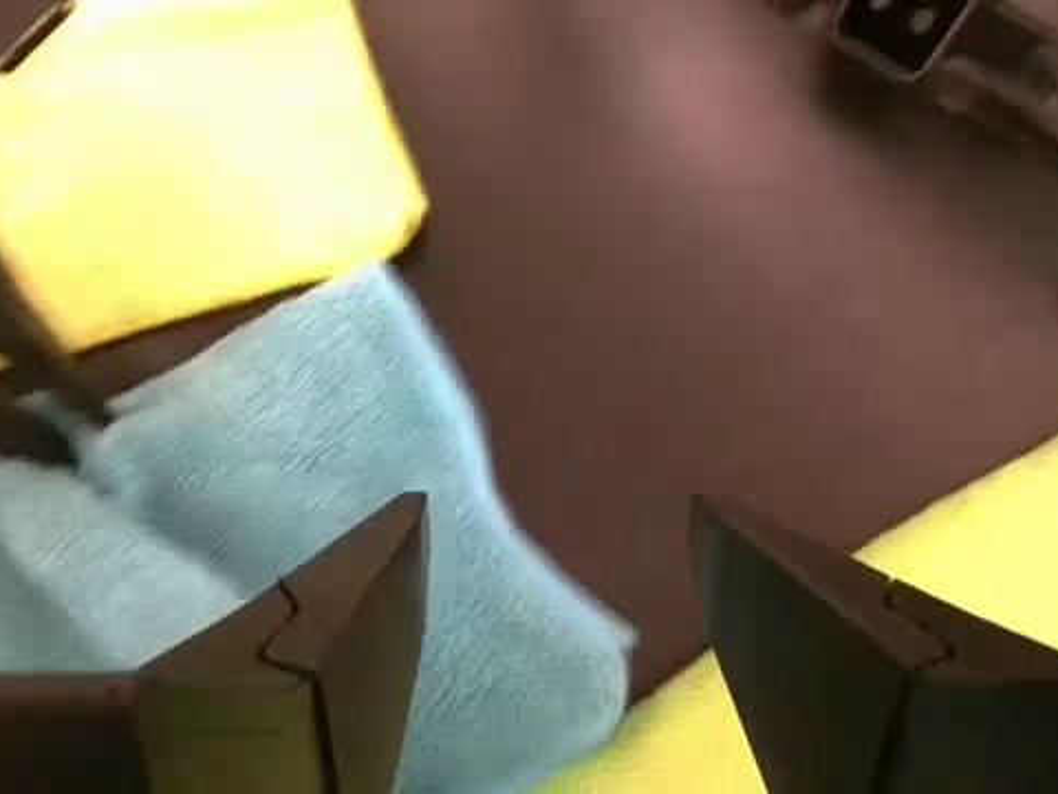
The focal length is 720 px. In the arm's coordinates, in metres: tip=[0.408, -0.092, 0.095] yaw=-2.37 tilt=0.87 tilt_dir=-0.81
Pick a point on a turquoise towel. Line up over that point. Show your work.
Turquoise towel: at (311, 420)
Where the gripper would land: (532, 642)
Error right in the image ≈ -0.062 m
Error up in the image ≈ 0.059 m
Image right, in the arm's axes = (cos(yaw), sin(yaw)) = (cos(-2.37), sin(-2.37)) = (-0.717, -0.697)
Image up, in the arm's axes = (-sin(yaw), cos(yaw)) = (0.697, -0.717)
Move = error right × image right + error up × image up = -0.062 × (-0.717, -0.697) + 0.059 × (0.697, -0.717) = (0.086, 0.001) m
New position = tip + move = (0.408, -0.092) + (0.086, 0.001) = (0.494, -0.091) m
Distance to move = √(0.086² + 0.001²) = 0.086 m
Already lined up (within 0.02 m)? 0.086 ≥ 0.02, so no
